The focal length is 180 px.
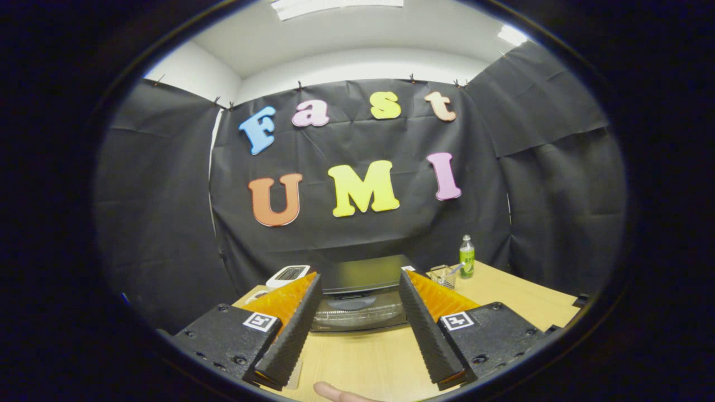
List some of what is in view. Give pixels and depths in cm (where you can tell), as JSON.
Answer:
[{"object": "wooden table", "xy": [503, 296], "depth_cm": 35.3}, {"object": "black toaster oven", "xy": [362, 293], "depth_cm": 34.3}, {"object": "small clear wire-like cup", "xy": [444, 275]}, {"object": "green bottle", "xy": [467, 257], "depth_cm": 56.0}]

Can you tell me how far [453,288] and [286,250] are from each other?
0.788m

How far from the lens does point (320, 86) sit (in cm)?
103.0

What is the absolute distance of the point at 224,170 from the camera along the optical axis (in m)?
0.891

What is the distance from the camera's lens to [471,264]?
0.556m

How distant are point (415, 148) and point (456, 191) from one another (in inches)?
14.48

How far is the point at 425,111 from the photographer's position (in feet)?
3.314

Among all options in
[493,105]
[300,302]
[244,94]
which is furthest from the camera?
[244,94]

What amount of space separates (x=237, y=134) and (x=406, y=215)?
1268 mm

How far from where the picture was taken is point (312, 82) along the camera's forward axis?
1.050m

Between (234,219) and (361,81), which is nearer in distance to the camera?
(234,219)

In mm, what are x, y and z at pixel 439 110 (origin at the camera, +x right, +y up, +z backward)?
(529, 765, -1001)

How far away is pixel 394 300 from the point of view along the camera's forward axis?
1.160ft

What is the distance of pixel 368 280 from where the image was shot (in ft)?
1.278

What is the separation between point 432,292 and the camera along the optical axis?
10.2 cm

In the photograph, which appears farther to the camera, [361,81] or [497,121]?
[361,81]

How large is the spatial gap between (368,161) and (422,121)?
0.481 m

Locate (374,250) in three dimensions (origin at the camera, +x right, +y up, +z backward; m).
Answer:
(0.062, -0.236, -0.875)
